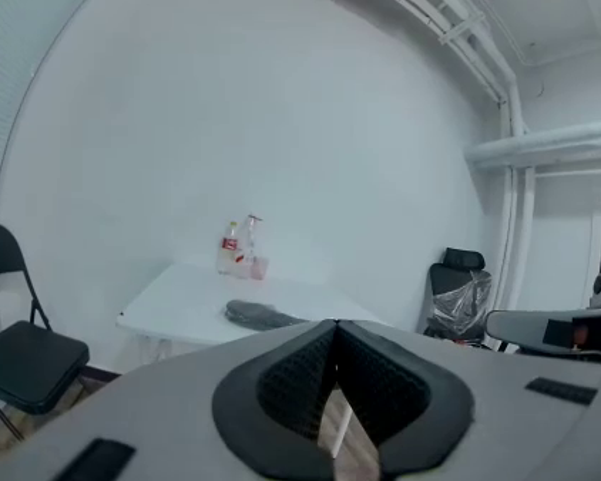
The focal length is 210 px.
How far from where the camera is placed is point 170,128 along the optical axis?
85.6 centimetres

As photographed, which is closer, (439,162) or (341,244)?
(341,244)

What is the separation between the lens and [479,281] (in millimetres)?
1327

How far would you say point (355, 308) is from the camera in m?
0.891

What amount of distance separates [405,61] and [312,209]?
57.00 inches

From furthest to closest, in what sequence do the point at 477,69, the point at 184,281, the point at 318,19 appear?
the point at 477,69
the point at 318,19
the point at 184,281

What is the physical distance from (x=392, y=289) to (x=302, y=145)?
1109mm

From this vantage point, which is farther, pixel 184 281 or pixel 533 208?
pixel 533 208

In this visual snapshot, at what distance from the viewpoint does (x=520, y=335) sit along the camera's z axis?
0.113 meters

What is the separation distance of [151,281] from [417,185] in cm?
170.7

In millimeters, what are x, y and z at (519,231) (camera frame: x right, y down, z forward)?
(1845, -27, 1275)

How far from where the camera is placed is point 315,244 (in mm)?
1165

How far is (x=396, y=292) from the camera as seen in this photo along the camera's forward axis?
4.639 ft

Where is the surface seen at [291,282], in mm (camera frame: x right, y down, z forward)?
(-50, 218, 1115)

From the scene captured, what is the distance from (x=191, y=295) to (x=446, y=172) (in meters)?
1.899

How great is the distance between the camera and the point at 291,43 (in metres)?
0.957

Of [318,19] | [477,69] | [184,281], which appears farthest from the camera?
[477,69]

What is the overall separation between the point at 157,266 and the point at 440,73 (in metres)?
2.575

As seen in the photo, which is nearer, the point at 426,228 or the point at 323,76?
the point at 323,76

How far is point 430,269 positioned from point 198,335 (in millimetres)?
1608

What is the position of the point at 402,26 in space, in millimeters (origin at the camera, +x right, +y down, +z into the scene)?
(810, -1834, 1170)

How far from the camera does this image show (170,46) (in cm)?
77.0

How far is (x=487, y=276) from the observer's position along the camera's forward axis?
1.318m
